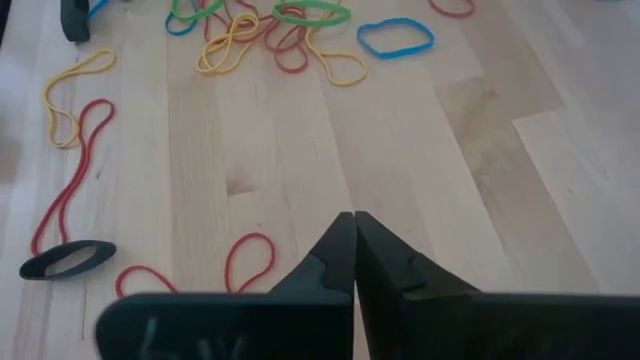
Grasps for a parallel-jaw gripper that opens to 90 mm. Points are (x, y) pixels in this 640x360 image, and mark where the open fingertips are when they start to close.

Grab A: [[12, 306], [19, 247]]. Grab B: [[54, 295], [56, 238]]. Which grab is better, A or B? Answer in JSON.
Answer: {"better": "B", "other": "misses"}

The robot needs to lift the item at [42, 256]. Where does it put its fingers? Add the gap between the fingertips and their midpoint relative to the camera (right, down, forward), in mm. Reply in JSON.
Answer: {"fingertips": [[70, 291], [74, 232]], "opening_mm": 46, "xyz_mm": [-188, 63, 246]}

